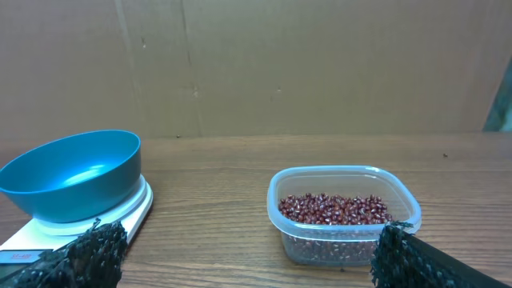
Is the gripper's fingertip position past the blue bowl located at [75, 158] after moving 0.19 metres forward? Answer yes or no. -> No
Is my hand over to the left of the blue bowl located at [75, 158]? Answer yes or no. -> No
Does steering the gripper right carry it away from the white scale located at [42, 236]? Answer yes or no. -> Yes
Compared with the blue bowl located at [75, 158], is the white scale located at [42, 236] down or up in the picture? -> Down
